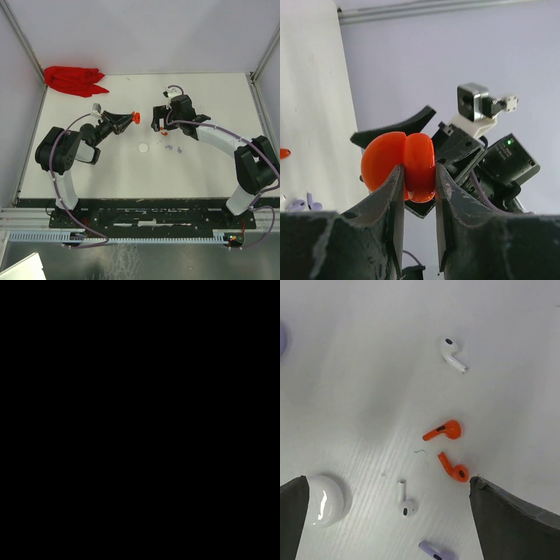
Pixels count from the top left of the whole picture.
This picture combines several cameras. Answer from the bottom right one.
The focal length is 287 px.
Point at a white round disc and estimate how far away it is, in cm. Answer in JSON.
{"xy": [325, 498], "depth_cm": 26.6}
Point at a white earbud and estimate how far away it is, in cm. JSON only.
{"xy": [403, 500], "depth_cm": 25.4}
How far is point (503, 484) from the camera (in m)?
0.23
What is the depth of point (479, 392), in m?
0.24
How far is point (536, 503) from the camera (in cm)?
22.7
